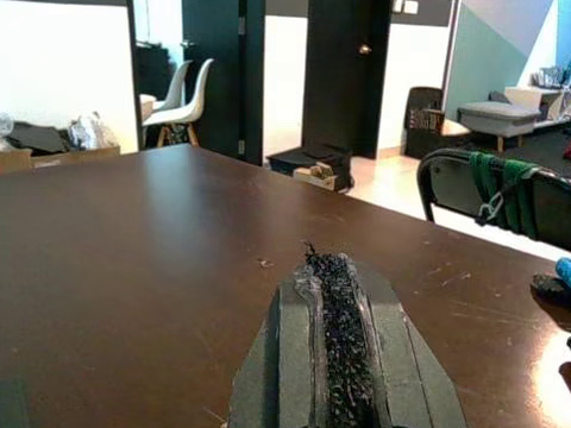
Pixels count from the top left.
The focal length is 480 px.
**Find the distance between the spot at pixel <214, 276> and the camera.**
The camera is 49.9 cm from the spot at pixel <214, 276>.

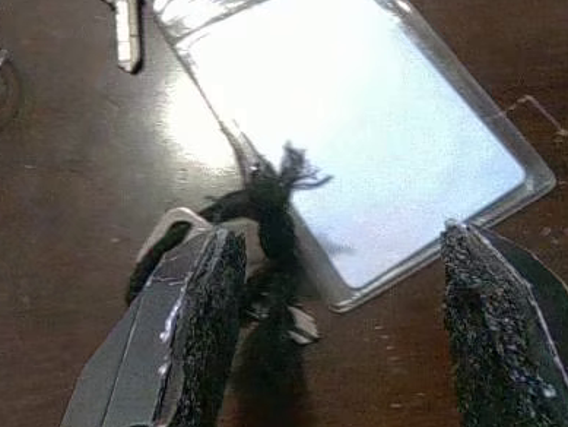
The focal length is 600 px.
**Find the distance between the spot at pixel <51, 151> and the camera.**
The camera is 16.1 cm from the spot at pixel <51, 151>.

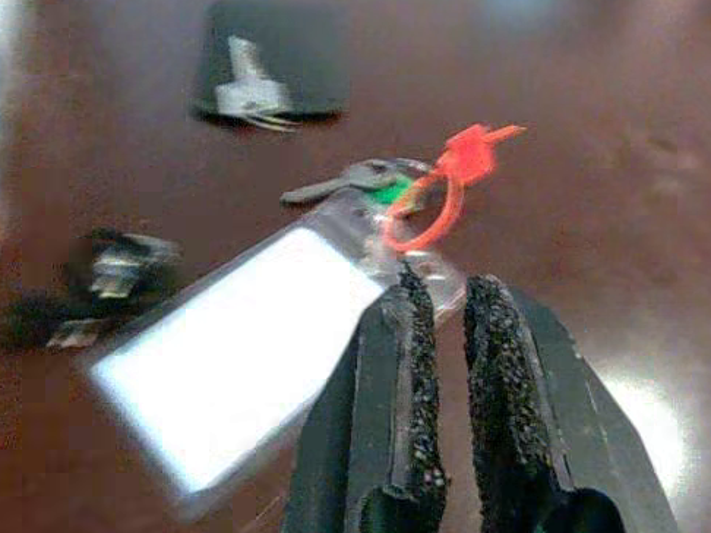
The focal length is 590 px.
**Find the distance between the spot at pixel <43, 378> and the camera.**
The camera is 17.8 cm from the spot at pixel <43, 378>.

